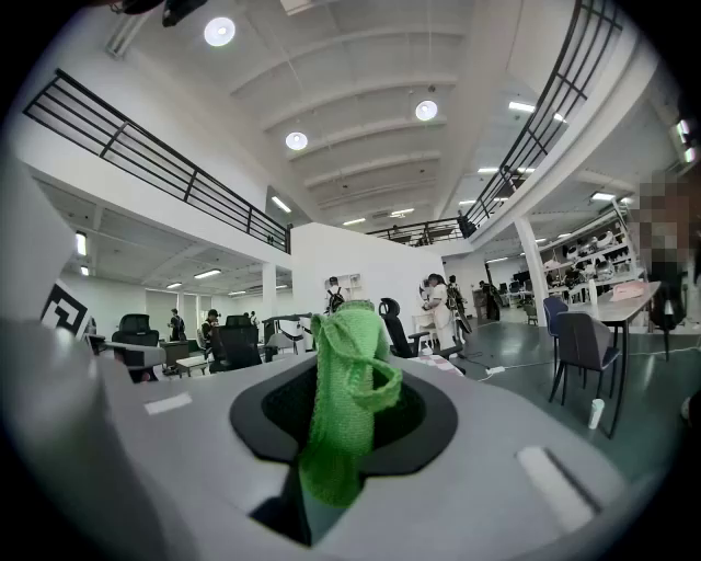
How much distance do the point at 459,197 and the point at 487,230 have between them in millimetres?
4194

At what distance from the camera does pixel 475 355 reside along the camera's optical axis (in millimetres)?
2240

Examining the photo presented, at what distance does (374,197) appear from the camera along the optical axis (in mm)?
7415

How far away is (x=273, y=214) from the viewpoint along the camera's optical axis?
638.0 cm

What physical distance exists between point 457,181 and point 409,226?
2.66 metres

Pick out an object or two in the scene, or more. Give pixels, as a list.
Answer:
- cloth (343,404)

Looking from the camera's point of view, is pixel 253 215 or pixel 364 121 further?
pixel 364 121

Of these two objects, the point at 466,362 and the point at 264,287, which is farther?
the point at 264,287

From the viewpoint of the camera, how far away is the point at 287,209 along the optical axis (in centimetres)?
668.6

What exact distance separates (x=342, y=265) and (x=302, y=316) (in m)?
1.55

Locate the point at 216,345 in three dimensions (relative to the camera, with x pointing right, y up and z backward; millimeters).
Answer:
(-2020, -1097, -1954)

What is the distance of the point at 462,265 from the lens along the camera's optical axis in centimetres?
599.0

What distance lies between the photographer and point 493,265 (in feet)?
20.39

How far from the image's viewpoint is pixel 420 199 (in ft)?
25.21

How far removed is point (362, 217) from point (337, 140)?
169.62 inches

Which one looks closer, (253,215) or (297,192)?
(253,215)

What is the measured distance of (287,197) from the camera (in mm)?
5169

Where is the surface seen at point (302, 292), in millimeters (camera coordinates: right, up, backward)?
(-1255, -500, -4241)
